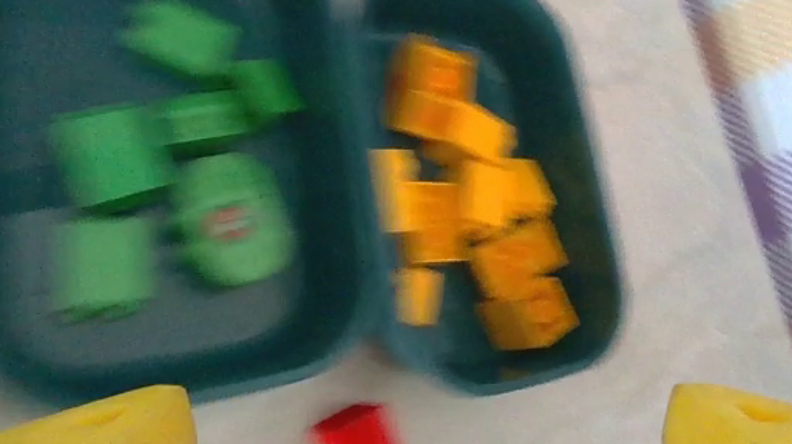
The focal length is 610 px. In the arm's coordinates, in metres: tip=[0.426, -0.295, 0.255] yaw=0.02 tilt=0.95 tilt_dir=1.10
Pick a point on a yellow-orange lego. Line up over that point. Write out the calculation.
Yellow-orange lego: at (420, 285)
Spot straight below the gripper: (150, 414)
Gap right in the picture ≈ 0.134 m
Gap up in the picture ≈ 0.069 m
Picture right, in the arm's axes = (cos(yaw), sin(yaw)) = (cos(0.02), sin(0.02)) = (1.000, 0.020)
Picture up, in the arm's axes = (-sin(yaw), cos(yaw)) = (-0.020, 1.000)
Move = gap right × picture right + gap up × picture up = 0.134 × (1.000, 0.020) + 0.069 × (-0.020, 1.000) = (0.133, 0.072) m
Goal = tip + move = (0.426, -0.295) + (0.133, 0.072) = (0.559, -0.223) m
Distance to move = √(0.133² + 0.072²) = 0.151 m
Lined up before moving (within 0.02 m)? 0.151 ≥ 0.02, so no
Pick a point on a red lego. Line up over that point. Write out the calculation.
Red lego: at (358, 433)
Spot straight below the gripper: (150, 414)
Gap right in the picture ≈ 0.091 m
Gap up in the picture ≈ -0.009 m
Picture right, in the arm's axes = (cos(yaw), sin(yaw)) = (cos(0.02), sin(0.02)) = (1.000, 0.020)
Picture up, in the arm's axes = (-sin(yaw), cos(yaw)) = (-0.020, 1.000)
Move = gap right × picture right + gap up × picture up = 0.091 × (1.000, 0.020) + (-0.009) × (-0.020, 1.000) = (0.091, -0.007) m
Goal = tip + move = (0.426, -0.295) + (0.091, -0.007) = (0.517, -0.302) m
Distance to move = √(0.091² + (-0.007)²) = 0.091 m
Lined up before moving (within 0.02 m)? 0.091 ≥ 0.02, so no
